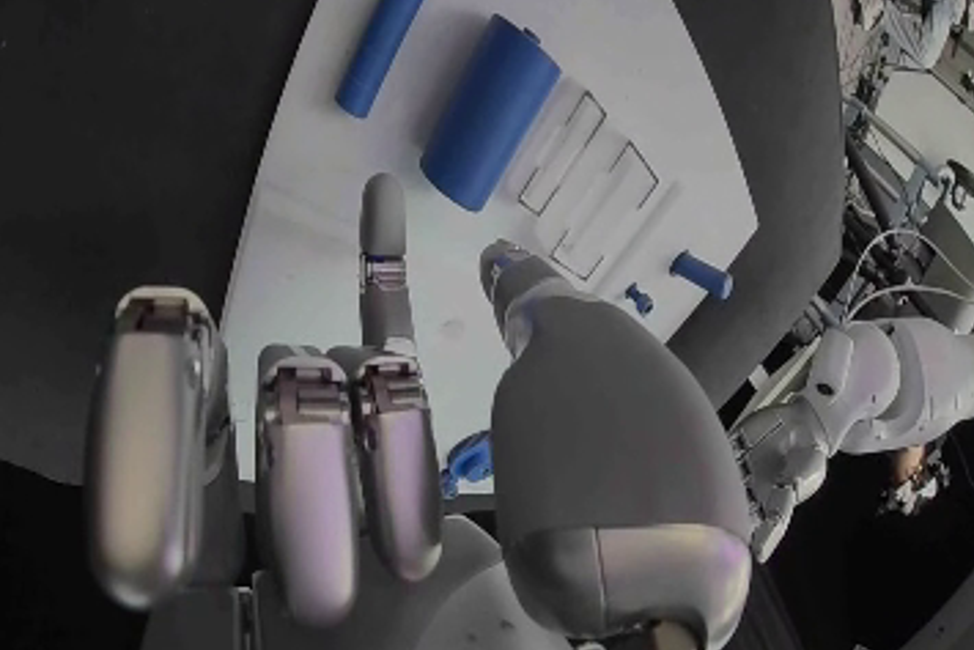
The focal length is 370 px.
Query: Looking at the thick blue cylinder located at 506,78, how wide is it?
Result: About 2.9 centimeters.
Query: How far is the thick blue cylinder located at 506,78 from me, looking through this camera?
Result: About 12.2 centimeters.
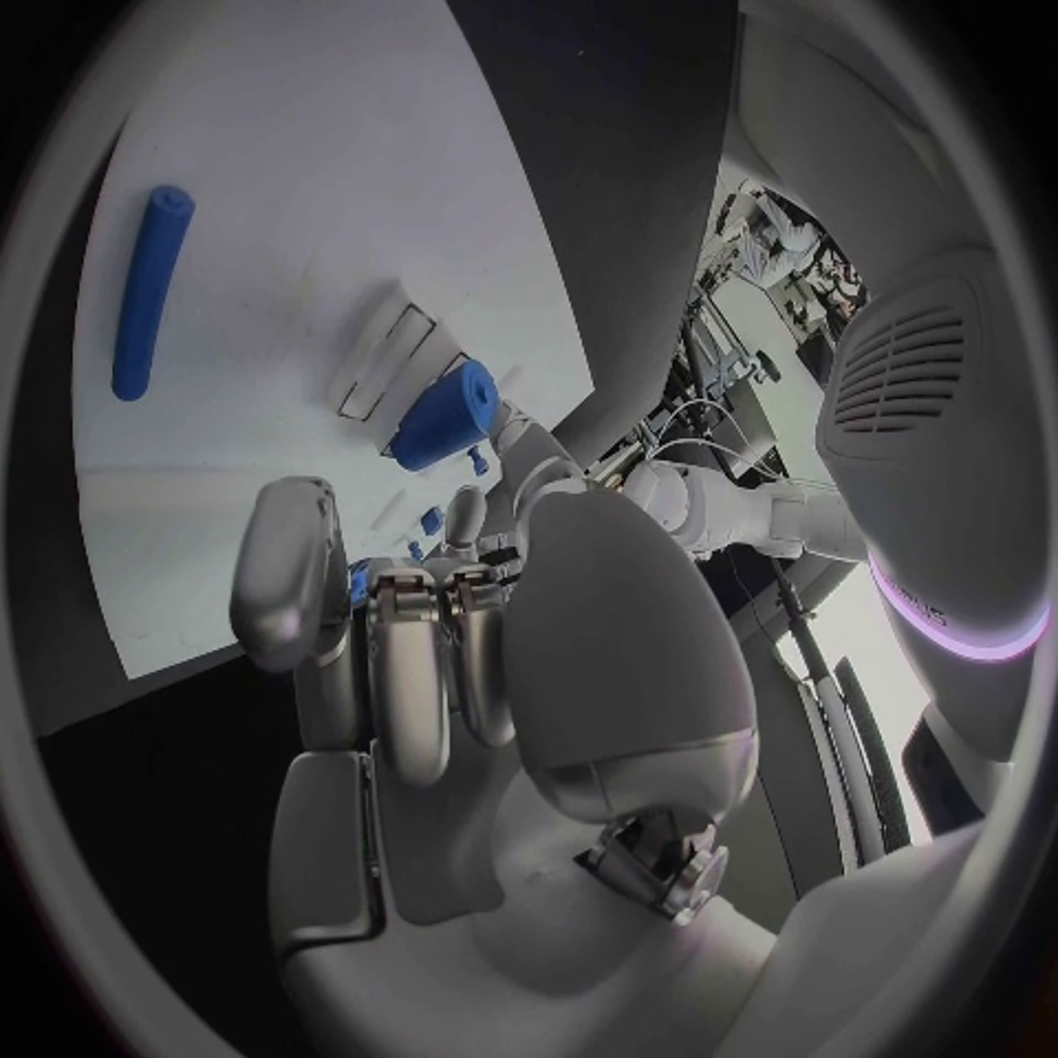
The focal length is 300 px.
Query: Looking at the blue cylinder located at 457,413, how wide is it?
Result: About 3.0 centimeters.
Query: How far is the blue cylinder located at 457,413 from me, looking through this camera?
Result: About 13.4 centimeters.
